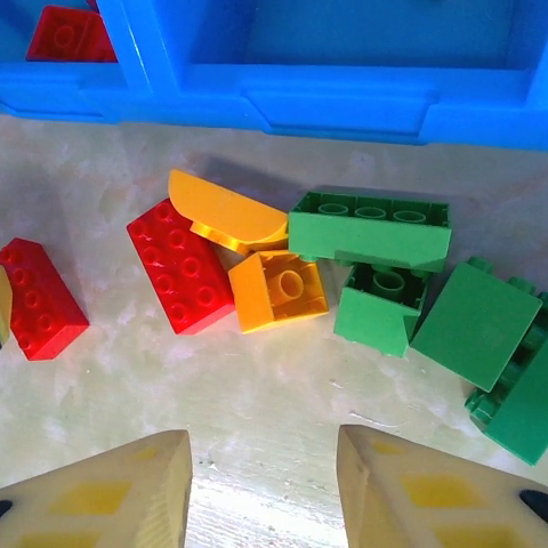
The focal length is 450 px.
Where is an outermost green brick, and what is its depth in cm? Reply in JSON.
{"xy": [341, 227], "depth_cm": 18.0}
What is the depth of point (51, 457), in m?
0.248
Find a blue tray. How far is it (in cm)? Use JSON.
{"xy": [499, 73], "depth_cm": 14.8}
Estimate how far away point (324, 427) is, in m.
0.206
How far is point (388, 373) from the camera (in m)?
0.200
